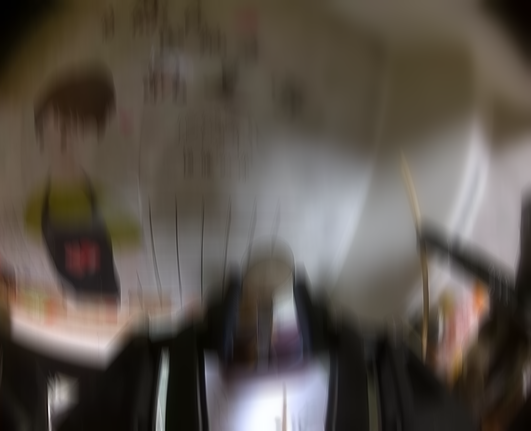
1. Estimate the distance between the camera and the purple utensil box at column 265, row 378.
28.0 cm
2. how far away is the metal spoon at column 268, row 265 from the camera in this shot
12.5 cm
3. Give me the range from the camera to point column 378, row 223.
35.0 cm
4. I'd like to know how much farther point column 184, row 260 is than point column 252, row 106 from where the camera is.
7.1 cm
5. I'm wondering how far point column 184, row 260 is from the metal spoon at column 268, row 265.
23.5 cm
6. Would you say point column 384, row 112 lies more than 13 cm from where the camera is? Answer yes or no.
Yes
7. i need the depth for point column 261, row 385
29.9 cm
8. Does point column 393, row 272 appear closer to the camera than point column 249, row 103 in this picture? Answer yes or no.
No
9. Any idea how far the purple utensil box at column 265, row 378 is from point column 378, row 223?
35.2 cm
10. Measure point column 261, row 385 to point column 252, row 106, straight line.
46.9 cm
